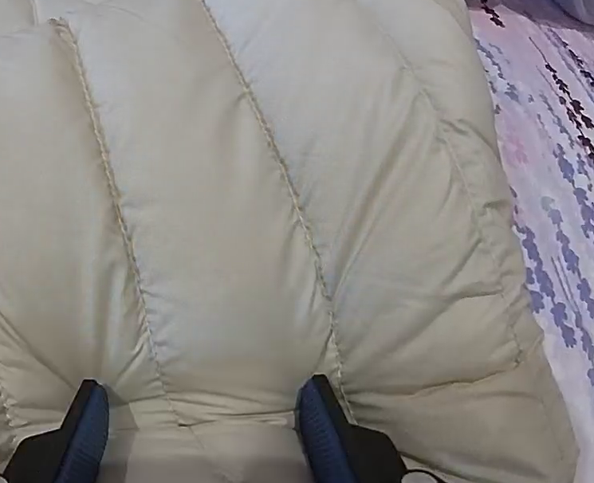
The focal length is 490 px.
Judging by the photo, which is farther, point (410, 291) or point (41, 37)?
point (41, 37)

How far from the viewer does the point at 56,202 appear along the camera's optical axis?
0.108m

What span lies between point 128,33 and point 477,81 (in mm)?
107

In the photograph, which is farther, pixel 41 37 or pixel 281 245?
pixel 41 37

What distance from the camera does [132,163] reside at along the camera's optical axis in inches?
4.54

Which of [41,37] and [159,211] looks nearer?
[159,211]

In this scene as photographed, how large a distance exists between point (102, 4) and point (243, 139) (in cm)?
8.4

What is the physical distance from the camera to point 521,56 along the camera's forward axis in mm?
242

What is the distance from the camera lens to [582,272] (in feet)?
0.570

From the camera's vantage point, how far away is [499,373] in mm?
111

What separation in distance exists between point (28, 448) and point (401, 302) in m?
0.086

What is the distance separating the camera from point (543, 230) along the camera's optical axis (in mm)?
179

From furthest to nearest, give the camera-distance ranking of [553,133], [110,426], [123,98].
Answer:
[553,133]
[123,98]
[110,426]

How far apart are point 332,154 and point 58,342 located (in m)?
0.080

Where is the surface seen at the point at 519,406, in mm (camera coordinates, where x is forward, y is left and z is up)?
(105, -55, -38)

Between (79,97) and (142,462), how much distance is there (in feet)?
0.320

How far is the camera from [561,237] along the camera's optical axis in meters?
0.180

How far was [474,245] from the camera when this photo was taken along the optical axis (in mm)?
115

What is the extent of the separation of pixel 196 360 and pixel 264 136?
5.8 cm

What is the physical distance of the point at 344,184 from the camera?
0.120 meters

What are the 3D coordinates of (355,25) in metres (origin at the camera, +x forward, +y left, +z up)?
(0.136, -0.019, 0.064)

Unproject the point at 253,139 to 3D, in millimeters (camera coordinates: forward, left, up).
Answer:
(122, 11, 26)

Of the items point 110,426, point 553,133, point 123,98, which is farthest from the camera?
point 553,133
